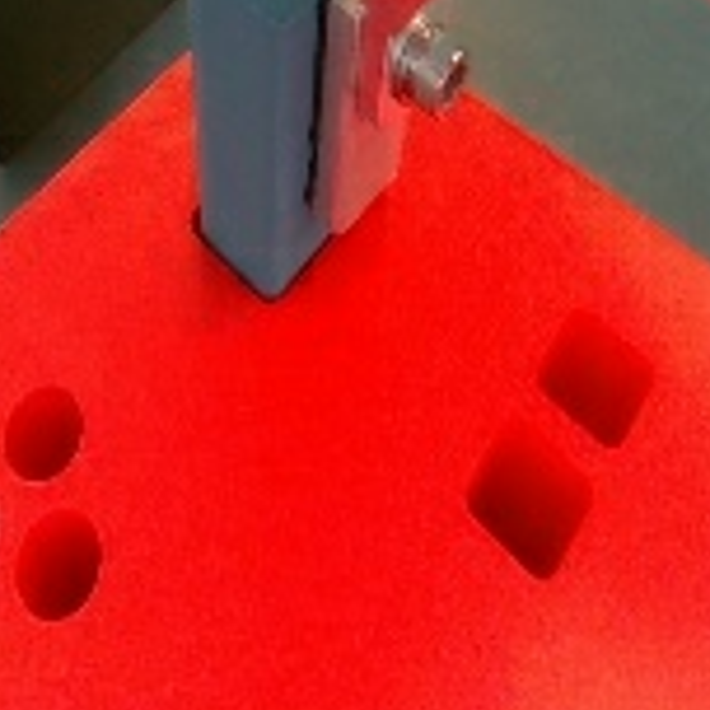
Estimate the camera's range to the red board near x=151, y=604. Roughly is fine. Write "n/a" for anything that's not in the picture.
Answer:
The depth is 12 centimeters.
